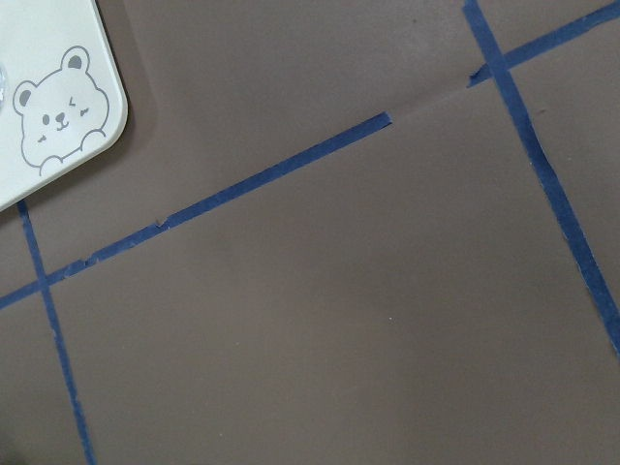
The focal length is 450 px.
Point (176, 435) is at a depth of 34.4 centimeters.
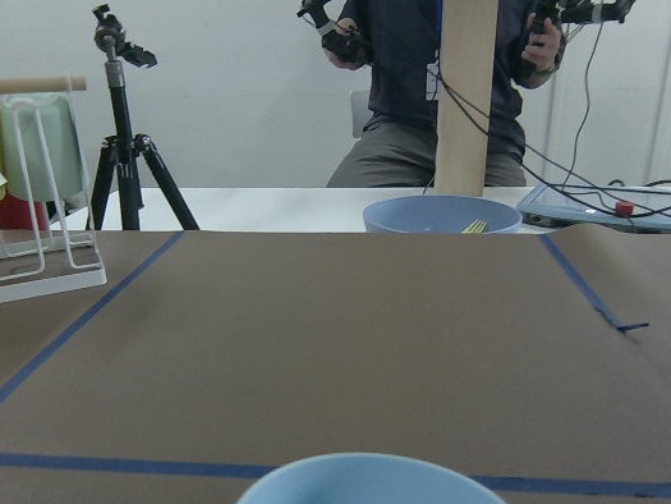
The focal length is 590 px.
Point (453, 105) is at a depth of 118.9 centimeters.
